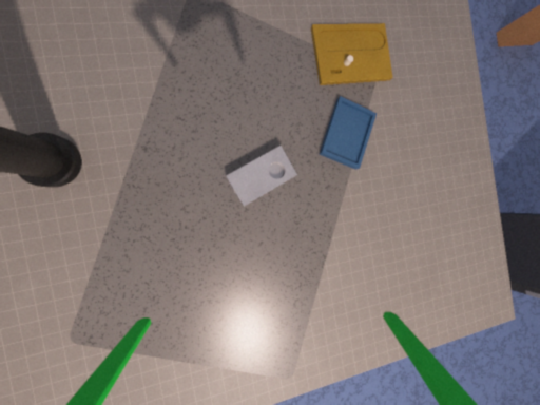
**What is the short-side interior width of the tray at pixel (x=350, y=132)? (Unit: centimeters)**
Approx. 7.7 centimetres.

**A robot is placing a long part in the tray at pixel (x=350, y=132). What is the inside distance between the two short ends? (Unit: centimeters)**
Approx. 11.4 centimetres.

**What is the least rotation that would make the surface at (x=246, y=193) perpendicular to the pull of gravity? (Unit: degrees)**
Approx. 0°.

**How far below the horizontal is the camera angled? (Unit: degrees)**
Approx. 79°.

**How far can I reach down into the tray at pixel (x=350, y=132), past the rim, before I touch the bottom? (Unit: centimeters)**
Approx. 0.8 centimetres.

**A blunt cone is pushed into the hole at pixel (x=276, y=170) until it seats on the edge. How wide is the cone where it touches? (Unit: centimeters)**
Approx. 3.3 centimetres.

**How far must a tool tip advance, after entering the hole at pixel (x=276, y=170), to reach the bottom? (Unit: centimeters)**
Approx. 1.6 centimetres.

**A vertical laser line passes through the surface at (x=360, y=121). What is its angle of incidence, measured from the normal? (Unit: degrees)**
Approx. 0°.

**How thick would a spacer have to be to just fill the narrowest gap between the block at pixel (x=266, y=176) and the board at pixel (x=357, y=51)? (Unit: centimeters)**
Approx. 16.8 centimetres.

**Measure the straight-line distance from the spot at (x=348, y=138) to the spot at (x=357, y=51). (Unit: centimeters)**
Approx. 19.1 centimetres.

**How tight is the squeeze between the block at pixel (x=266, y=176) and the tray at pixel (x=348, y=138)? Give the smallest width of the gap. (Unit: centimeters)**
Approx. 7.4 centimetres.

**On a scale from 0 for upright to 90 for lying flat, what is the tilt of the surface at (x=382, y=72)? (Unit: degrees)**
Approx. 90°.

